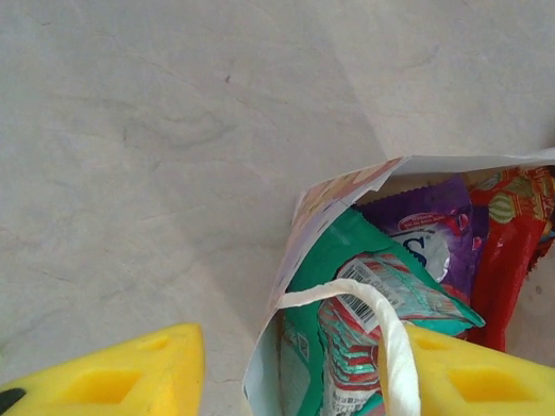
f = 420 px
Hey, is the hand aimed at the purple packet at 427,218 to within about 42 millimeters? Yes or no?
No
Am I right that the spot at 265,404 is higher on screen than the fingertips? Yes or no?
No
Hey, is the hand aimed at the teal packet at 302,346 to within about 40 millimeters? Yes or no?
No
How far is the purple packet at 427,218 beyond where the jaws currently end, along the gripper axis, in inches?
5.2 inches
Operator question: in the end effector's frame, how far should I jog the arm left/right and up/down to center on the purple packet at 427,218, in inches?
3.0 inches to the right, then 1.7 inches down
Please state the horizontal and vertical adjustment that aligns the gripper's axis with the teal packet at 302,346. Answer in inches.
0.2 inches to the right, then 2.9 inches down
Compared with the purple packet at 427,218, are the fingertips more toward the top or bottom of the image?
Bottom
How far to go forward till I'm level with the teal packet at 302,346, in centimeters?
6.9 centimeters
